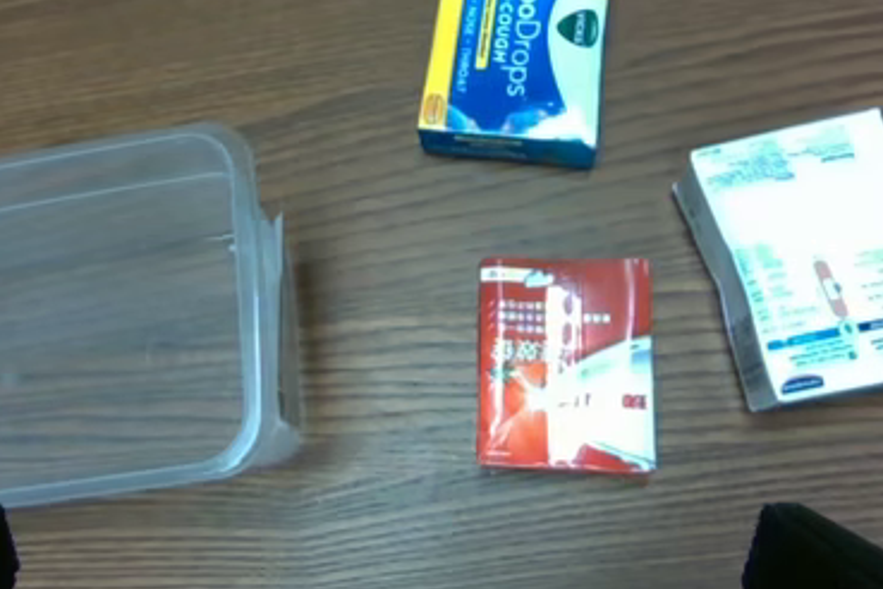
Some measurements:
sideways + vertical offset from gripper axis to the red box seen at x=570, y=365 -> right by 8.1 cm / down by 9.7 cm
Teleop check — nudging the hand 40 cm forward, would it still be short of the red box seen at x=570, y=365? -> no
